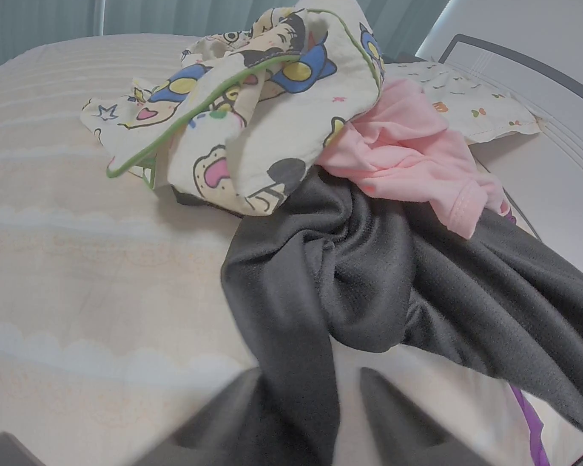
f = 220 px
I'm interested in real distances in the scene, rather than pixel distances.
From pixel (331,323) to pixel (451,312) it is 7 cm.
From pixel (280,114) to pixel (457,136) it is 12 cm.
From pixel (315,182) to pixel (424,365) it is 13 cm.
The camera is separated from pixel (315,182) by 11 cm.
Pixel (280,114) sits 10 cm from the camera.
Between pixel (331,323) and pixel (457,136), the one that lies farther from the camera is pixel (457,136).
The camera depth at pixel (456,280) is 10 cm.
